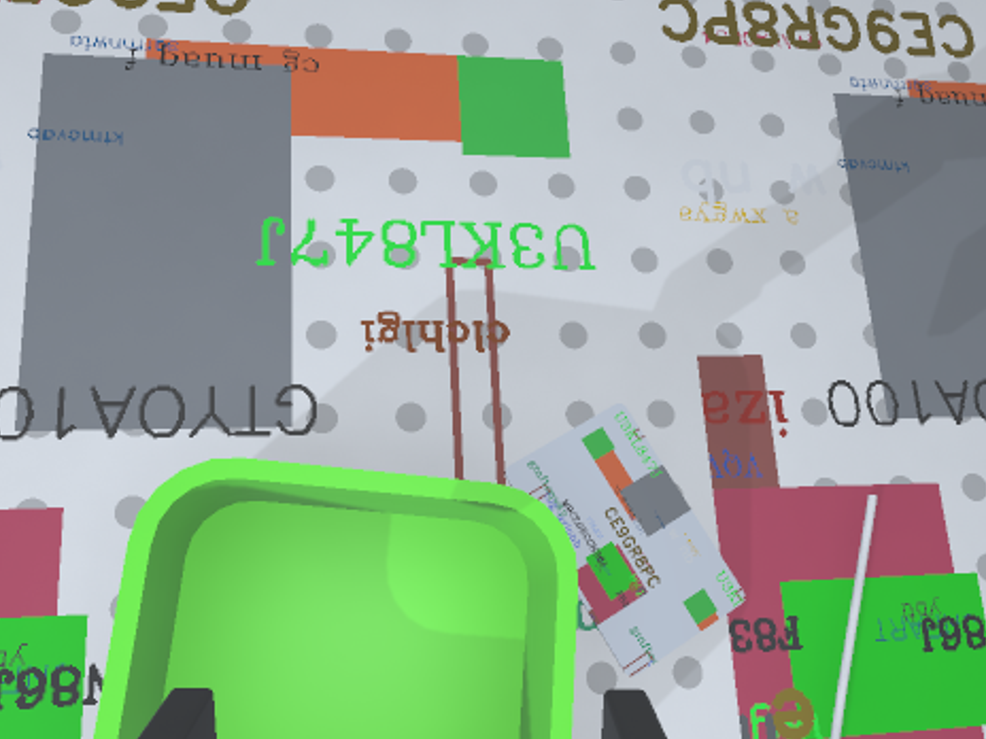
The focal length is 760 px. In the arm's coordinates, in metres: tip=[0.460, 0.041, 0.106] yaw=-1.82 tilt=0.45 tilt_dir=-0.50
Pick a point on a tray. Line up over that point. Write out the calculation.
Tray: pixel (353, 697)
Spot straight below the gripper: (394, 698)
Gap right in the image ≈ -0.013 m
Gap up in the image ≈ 0.000 m
Image right, in the arm's axes = (cos(yaw), sin(yaw)) = (cos(-1.82), sin(-1.82)) = (-0.247, -0.969)
Image up, in the arm's axes = (-sin(yaw), cos(yaw)) = (0.969, -0.247)
Move = gap right × image right + gap up × image up = -0.013 × (-0.247, -0.969) + 0.000 × (0.969, -0.247) = (0.003, 0.013) m
Goal = tip + move = (0.460, 0.041) + (0.003, 0.013) = (0.463, 0.054) m
Length of the move = √(0.003² + 0.013²) = 0.013 m
Lined up before moving (within 0.02 m)? 0.013 < 0.02, so yes
